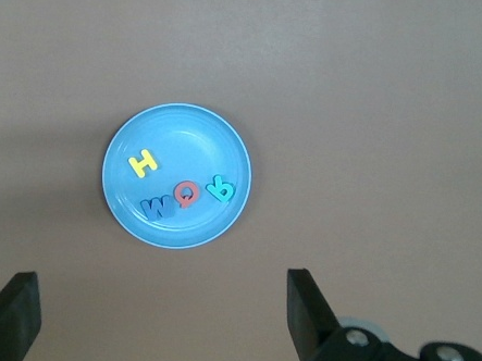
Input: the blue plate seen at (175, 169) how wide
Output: around 19.6 centimetres
